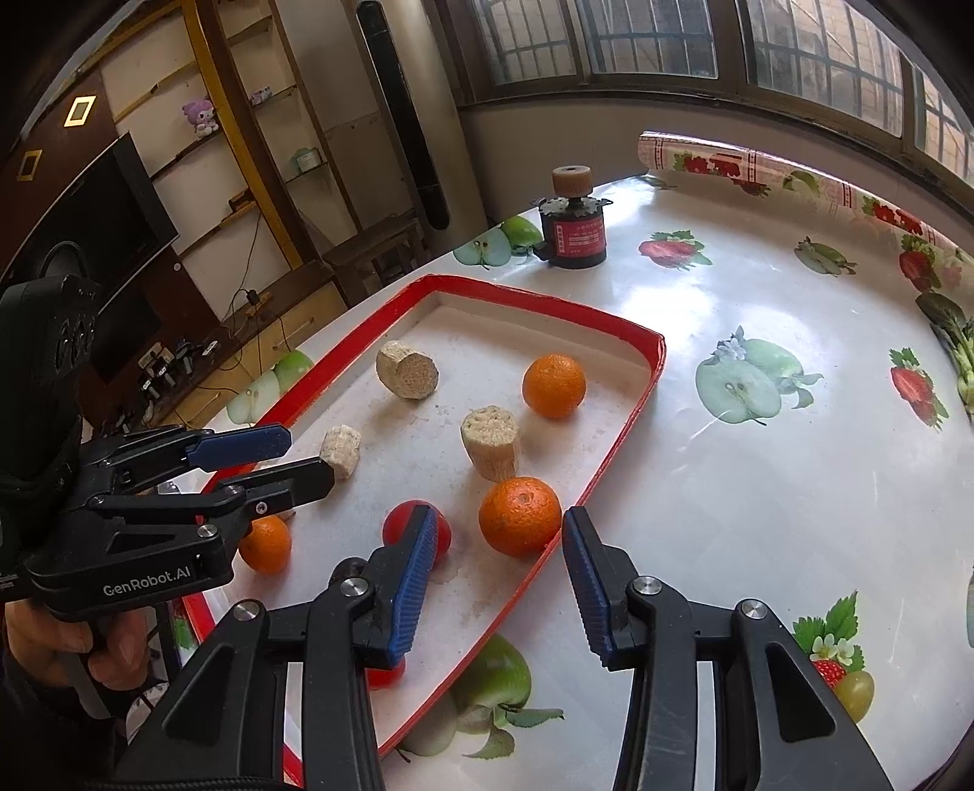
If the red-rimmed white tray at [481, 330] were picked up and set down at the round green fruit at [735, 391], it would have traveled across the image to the right.
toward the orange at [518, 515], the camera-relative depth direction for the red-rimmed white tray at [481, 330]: closer
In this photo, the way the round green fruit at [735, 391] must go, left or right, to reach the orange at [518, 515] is left.
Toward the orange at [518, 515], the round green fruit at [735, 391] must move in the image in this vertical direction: down.
